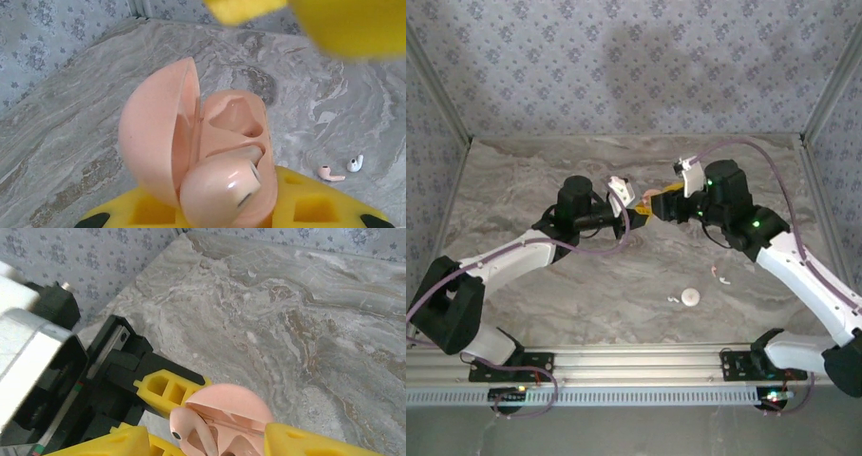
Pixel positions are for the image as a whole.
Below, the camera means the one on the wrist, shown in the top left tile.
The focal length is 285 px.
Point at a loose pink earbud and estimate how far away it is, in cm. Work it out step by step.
Location: (327, 177)
Endpoints: (318, 168), (338, 180)
Size in pixels = sqrt((338 - 318)**2 + (180 - 168)**2) = 23 px
Real size ~ 2.7 cm
Depth = focal length * real size / size in pixels = 285 * 2.7 / 23 = 33.5 cm
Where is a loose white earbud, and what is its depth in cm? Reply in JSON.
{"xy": [355, 163], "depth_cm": 35.0}
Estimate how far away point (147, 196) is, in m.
0.074
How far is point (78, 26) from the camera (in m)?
0.600
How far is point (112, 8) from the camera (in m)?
0.687
